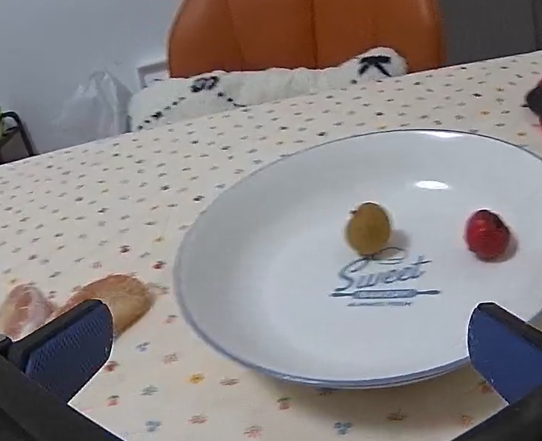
how far is it the spot at x=124, y=348 to the spot at x=86, y=248
(A) 12.9 cm
(B) 23.9 cm
Answer: A
The spot at x=220, y=30 — depth?
(A) 259.7 cm
(B) 181.6 cm
(C) 127.0 cm
(D) 88.8 cm
Answer: D
Let me know how far beyond the spot at x=124, y=348 the spot at x=86, y=248 sits along the viewing direction.
(A) 2.9 cm
(B) 1.6 cm
(C) 5.5 cm
(D) 10.4 cm
Answer: D
Figure out whether the spot at x=462, y=23 or the spot at x=540, y=211 is nearer the camera.
(A) the spot at x=462, y=23
(B) the spot at x=540, y=211
Answer: B
